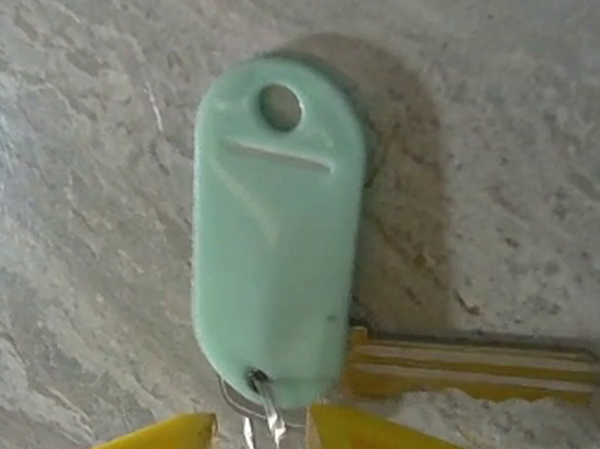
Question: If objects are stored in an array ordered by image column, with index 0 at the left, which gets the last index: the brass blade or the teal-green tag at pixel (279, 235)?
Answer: the brass blade

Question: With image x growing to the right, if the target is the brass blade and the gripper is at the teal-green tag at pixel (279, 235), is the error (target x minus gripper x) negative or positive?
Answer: positive

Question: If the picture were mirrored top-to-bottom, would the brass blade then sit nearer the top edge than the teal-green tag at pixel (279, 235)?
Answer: yes

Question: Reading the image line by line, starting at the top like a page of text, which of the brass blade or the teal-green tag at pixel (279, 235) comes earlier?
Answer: the teal-green tag

